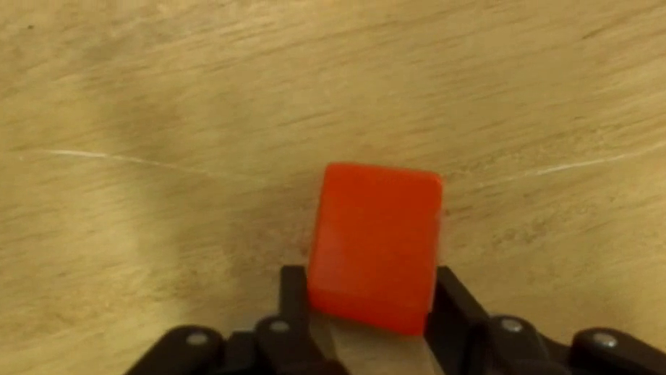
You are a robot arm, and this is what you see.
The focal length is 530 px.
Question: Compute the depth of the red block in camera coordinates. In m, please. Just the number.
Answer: 0.139

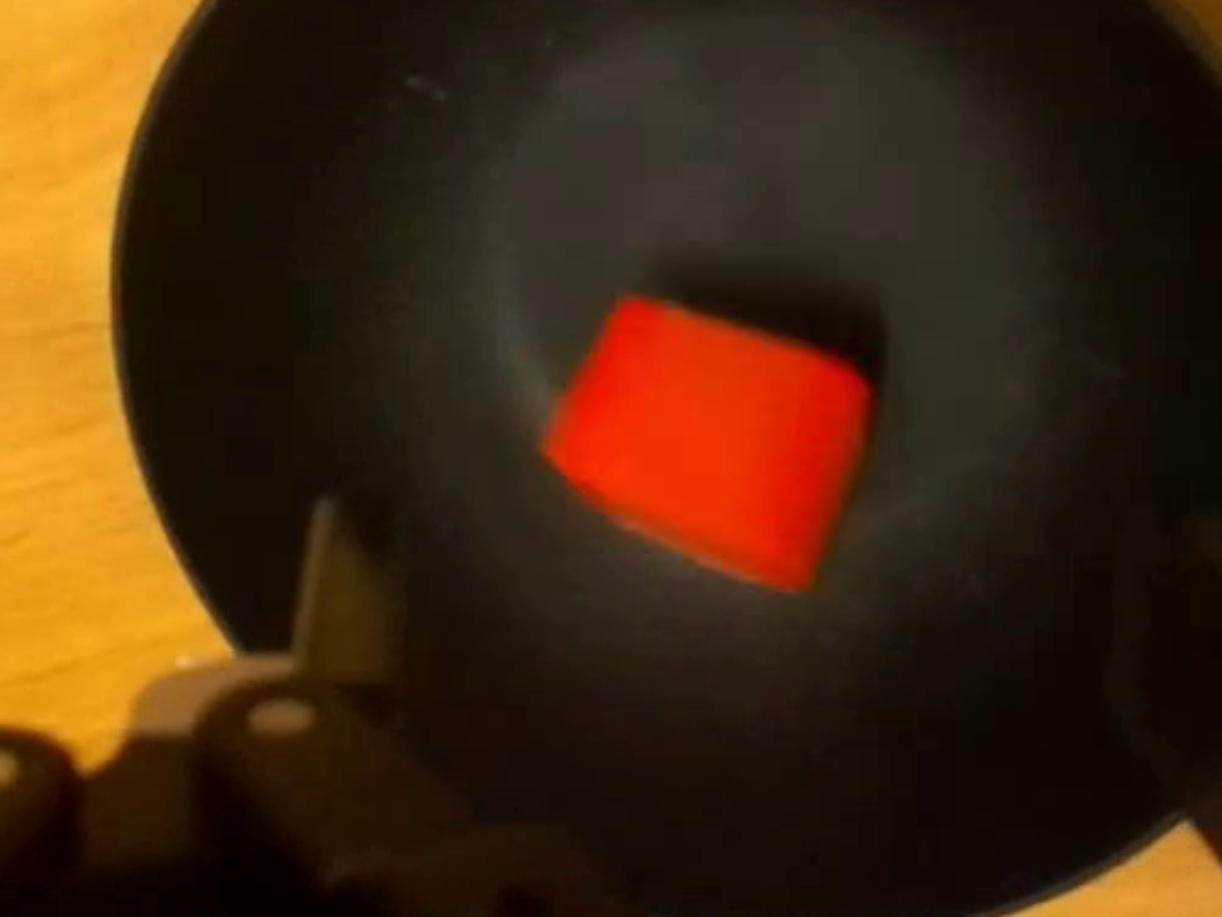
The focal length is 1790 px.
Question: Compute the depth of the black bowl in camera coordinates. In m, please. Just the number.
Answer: 0.273

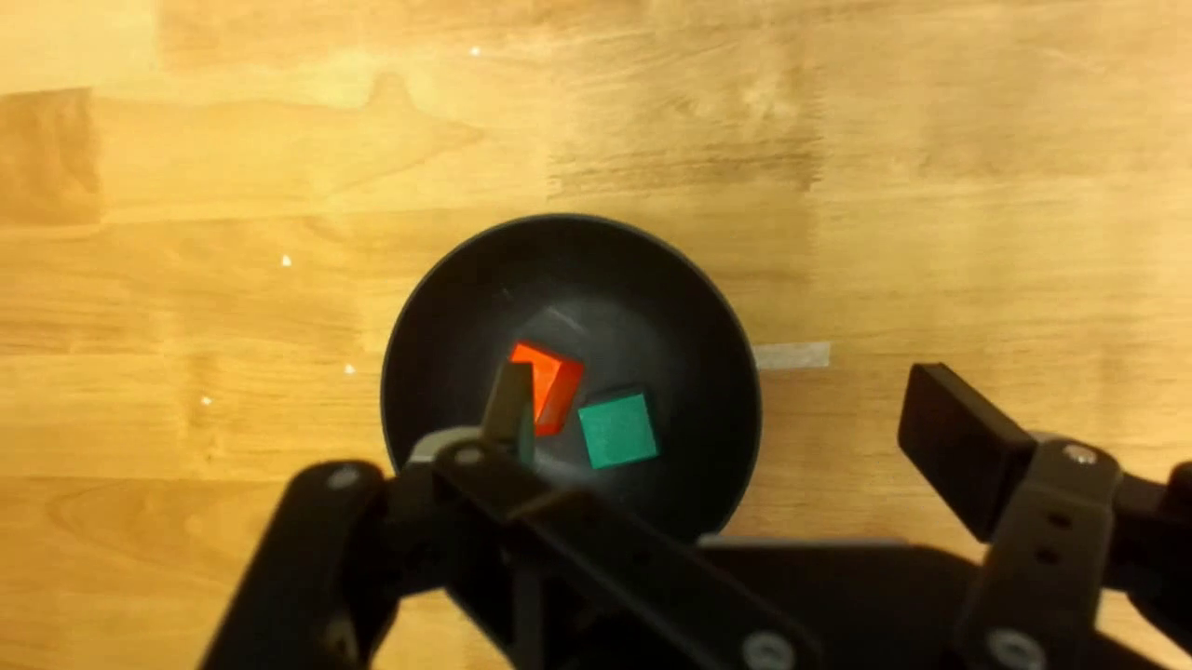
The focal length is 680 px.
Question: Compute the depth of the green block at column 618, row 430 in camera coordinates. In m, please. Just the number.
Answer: 0.337

